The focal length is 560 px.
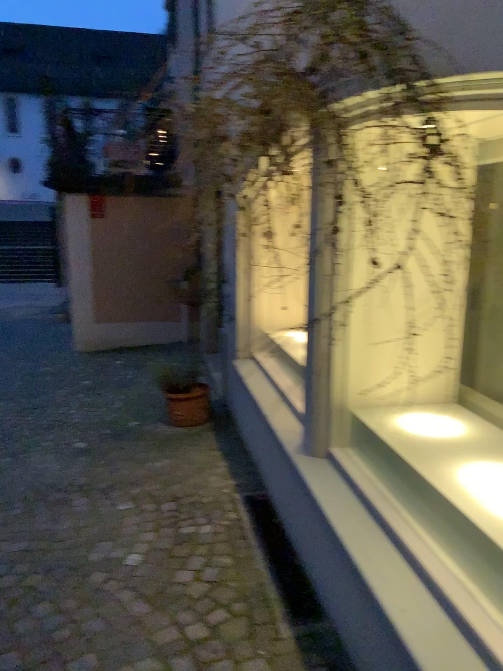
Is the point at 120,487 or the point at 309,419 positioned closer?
the point at 309,419

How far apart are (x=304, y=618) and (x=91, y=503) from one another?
59.4 inches

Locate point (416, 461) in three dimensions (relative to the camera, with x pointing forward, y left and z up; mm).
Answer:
(1775, -530, -425)

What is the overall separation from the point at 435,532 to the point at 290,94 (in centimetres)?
132

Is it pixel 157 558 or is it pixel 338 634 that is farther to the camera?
pixel 157 558

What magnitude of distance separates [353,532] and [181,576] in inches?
35.4

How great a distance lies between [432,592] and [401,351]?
1.08 m

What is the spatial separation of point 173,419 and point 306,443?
214 centimetres

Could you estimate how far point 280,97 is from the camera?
5.23 feet

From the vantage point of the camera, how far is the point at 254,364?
11.6 ft

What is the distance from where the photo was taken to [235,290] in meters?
3.83

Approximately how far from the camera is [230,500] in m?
2.99

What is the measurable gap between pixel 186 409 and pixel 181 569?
6.46 ft

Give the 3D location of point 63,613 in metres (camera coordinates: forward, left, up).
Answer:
(2.13, 0.72, -1.09)

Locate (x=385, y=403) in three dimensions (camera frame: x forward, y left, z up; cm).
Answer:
(232, -56, -32)

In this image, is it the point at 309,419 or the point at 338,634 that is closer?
the point at 338,634

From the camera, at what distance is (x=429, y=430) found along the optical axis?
80.9 inches

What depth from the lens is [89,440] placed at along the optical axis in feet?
13.7

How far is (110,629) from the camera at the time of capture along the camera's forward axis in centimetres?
203

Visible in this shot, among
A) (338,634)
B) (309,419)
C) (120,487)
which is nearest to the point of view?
(338,634)

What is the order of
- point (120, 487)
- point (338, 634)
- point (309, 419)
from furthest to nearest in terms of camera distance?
point (120, 487), point (309, 419), point (338, 634)

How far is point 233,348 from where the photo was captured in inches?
157

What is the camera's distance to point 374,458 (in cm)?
197
